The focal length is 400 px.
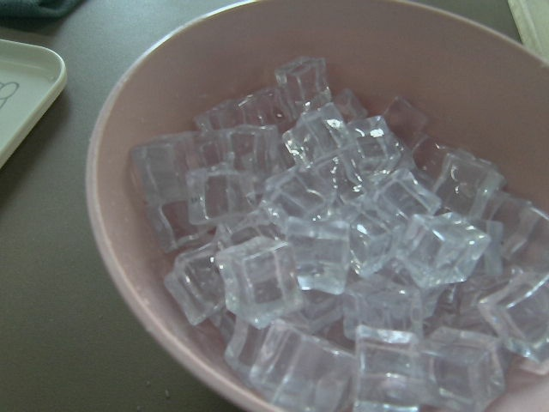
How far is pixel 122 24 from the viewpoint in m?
0.338

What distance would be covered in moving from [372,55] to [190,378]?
189 millimetres

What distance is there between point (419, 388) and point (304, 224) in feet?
0.232

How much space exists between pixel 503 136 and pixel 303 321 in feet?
0.458

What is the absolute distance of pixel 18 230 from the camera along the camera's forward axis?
0.738ft

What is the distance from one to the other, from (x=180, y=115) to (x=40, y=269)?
0.375 feet

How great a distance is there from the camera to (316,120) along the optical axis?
0.193 meters

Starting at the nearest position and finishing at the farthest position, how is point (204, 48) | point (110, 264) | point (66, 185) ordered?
1. point (110, 264)
2. point (204, 48)
3. point (66, 185)

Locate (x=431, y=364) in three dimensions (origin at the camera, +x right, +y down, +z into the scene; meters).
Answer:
(0.051, 0.051, 0.131)

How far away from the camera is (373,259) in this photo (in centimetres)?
16.2

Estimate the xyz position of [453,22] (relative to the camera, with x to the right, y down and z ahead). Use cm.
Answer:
(8.8, -9.1, 19.6)

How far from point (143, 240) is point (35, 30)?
274 mm

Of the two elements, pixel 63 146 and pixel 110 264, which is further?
pixel 63 146

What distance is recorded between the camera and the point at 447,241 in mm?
158

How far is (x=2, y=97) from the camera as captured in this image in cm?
27.8

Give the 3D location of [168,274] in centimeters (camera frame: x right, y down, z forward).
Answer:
(-4.2, 2.6, 15.6)

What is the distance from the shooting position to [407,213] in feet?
0.572

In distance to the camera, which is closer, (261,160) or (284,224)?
(284,224)

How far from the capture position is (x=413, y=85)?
0.713 feet

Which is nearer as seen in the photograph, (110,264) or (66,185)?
(110,264)

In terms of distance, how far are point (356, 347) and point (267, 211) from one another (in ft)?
0.216

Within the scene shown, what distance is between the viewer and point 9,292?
205mm

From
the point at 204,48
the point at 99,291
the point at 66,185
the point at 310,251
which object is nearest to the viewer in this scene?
the point at 310,251
